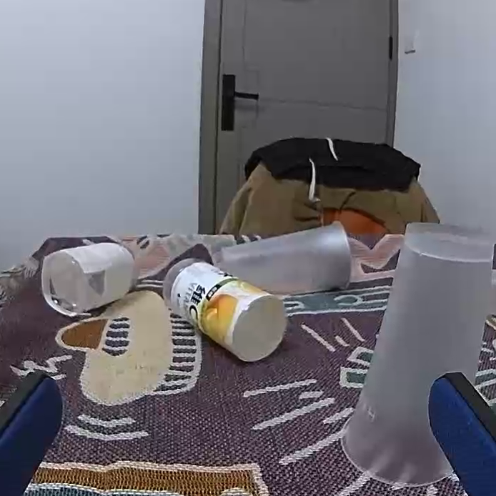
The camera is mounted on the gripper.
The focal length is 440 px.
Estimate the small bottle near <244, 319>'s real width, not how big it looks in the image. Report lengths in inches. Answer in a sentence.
In reality, the small bottle near <244, 319> is 2.2 inches wide.

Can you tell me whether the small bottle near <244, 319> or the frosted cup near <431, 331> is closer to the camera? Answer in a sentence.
Comparing how far the small bottle near <244, 319> and the frosted cup near <431, 331> are from the camera, the nearer is the frosted cup.

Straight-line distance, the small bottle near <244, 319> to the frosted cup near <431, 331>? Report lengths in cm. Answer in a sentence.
Taking depth into account, the small bottle near <244, 319> and the frosted cup near <431, 331> are 17.6 centimeters apart.

